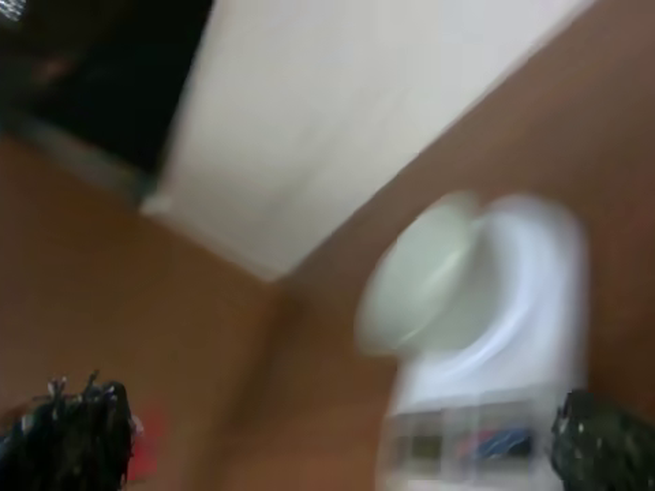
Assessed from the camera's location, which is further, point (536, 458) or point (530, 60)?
point (530, 60)

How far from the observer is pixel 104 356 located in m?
0.957

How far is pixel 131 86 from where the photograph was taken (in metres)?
0.859

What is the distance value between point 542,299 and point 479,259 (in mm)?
53

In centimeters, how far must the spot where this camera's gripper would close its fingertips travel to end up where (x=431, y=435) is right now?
26.1

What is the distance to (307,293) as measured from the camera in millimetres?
945

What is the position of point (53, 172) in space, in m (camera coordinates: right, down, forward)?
(-0.652, -0.175, 1.084)

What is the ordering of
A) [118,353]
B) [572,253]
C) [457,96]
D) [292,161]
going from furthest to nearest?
[118,353] > [292,161] > [457,96] > [572,253]

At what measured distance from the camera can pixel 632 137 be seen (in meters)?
0.298

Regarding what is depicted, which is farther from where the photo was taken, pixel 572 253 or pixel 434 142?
pixel 434 142

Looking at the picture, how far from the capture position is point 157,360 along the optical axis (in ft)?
3.255

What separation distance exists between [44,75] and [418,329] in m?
0.971

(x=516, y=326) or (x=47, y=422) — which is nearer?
(x=47, y=422)

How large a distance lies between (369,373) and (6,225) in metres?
0.918

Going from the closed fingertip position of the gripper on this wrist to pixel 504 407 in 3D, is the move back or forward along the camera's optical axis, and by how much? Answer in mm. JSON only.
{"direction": "forward", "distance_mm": 174}

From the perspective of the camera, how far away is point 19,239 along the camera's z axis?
3.265 ft

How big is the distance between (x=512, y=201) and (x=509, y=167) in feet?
0.166

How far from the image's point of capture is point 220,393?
101.1cm

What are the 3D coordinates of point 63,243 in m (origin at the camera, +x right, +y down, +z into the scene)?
(-0.594, -0.005, 1.025)

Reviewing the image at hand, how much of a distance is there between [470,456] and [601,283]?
0.138 meters

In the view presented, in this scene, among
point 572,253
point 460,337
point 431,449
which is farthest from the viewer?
point 431,449

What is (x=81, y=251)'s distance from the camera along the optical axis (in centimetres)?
103.0

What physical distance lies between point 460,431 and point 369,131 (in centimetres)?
55.9

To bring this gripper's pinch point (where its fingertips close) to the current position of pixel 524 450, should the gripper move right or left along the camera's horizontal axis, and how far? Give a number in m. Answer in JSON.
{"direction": "right", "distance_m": 0.106}

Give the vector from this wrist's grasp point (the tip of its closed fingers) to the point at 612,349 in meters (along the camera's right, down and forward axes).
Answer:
(0.155, 0.024, 0.144)

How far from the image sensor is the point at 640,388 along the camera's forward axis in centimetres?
21.5

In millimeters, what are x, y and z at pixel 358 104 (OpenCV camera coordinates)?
(51, -229, 716)
